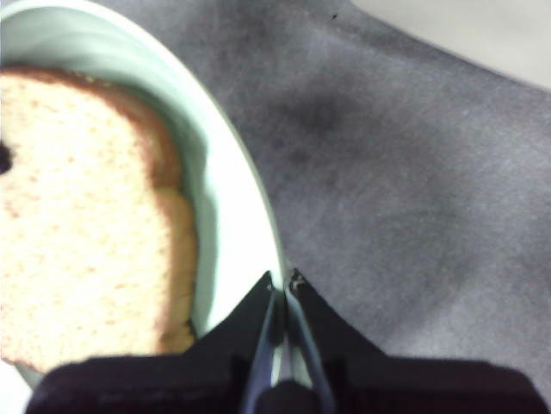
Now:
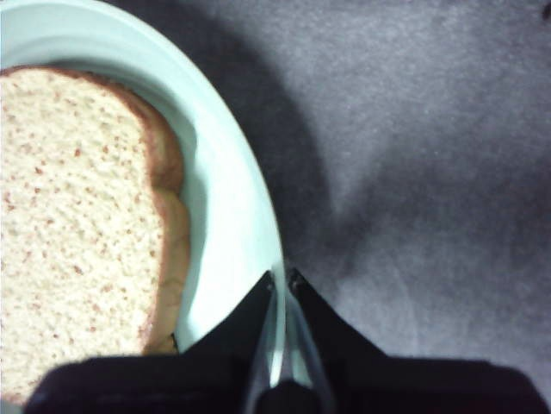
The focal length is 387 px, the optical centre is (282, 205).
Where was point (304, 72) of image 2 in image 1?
[518, 162]
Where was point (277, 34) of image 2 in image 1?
[506, 136]
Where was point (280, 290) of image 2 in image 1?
moved
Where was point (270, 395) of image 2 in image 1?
on the gripper
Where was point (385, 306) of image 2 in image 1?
[536, 318]
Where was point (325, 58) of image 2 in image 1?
[535, 158]
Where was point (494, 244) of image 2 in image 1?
out of view
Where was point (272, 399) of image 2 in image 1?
on the gripper
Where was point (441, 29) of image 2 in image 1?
out of view
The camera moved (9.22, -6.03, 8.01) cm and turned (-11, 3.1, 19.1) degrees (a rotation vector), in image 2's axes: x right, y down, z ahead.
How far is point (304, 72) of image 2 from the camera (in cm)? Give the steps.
Same point in image 1: (518, 162)
Lens distortion: small
With the camera's turn undone = (518, 162) rotated by (11, -3.1, -19.1) degrees = (463, 13)
Disparity in x = 463 - 304 = 159 px
Pixels from centre = 463 - 282 = 181 px
Depth = (focal length · move right - pixels from centre · move ahead) / disparity = (387 · 9.22 - 181 · 8.01) / 159 = (3568.14 - 1449.81) / 159 = 2118.33 / 159 = 13.3 cm
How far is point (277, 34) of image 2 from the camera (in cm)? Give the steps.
Same point in image 1: (506, 136)
Lens distortion: small
With the camera's turn undone = (506, 136) rotated by (11, -3.1, -19.1) degrees = (446, -11)
Disparity in x = 446 - 277 = 169 px
Pixels from centre = 446 - 282 = 164 px
Depth = (focal length · move right - pixels from centre · move ahead) / disparity = (387 · 9.22 - 164 · 8.01) / 169 = (3568.14 - 1313.64) / 169 = 2254.5 / 169 = 13.3 cm
